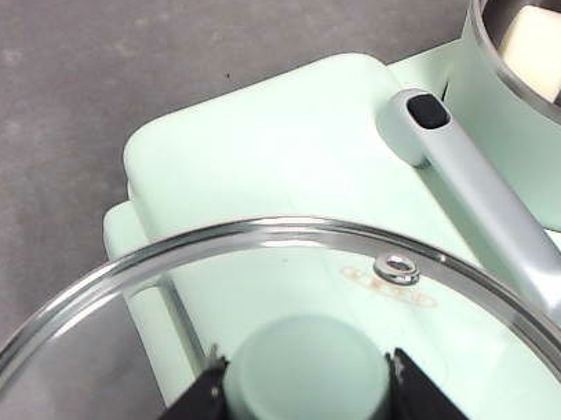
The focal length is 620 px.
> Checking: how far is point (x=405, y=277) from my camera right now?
That's 19.0 centimeters.
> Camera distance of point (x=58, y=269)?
40.4 centimeters from the camera.
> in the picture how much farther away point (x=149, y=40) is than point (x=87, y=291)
Estimated 33.4 centimeters.
